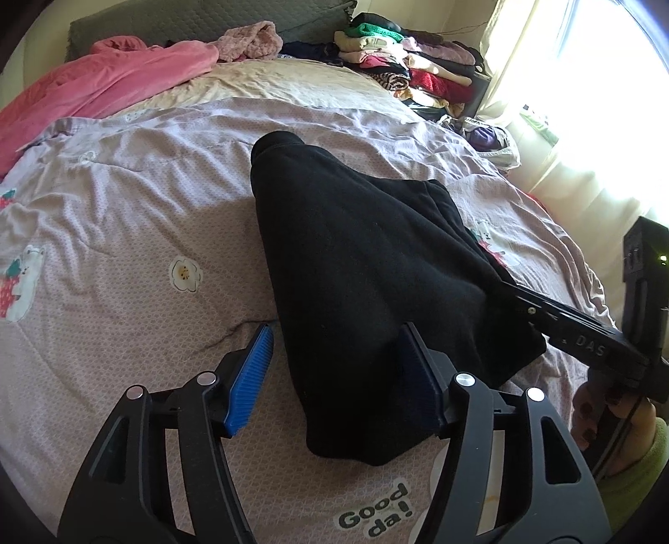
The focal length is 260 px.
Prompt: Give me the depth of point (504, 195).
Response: ~384 mm

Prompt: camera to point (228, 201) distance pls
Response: ~232 mm

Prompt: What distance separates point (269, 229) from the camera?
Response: ~151 mm

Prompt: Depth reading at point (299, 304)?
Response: ~123 mm

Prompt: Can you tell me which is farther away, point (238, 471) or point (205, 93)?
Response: point (205, 93)

